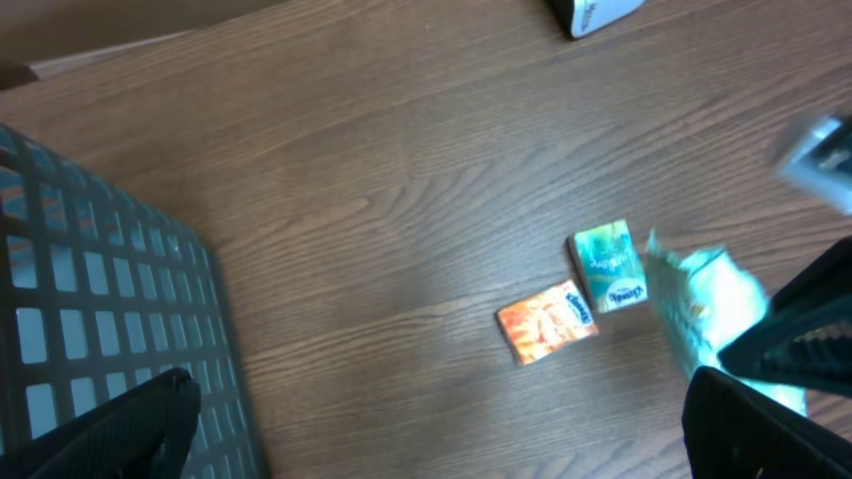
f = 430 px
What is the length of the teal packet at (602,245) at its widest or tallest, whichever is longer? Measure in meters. 0.073
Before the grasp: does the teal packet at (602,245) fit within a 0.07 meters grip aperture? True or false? True.
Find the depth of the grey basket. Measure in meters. 0.254
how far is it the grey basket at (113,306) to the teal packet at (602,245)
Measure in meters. 0.366
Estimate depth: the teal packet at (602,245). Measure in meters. 0.382
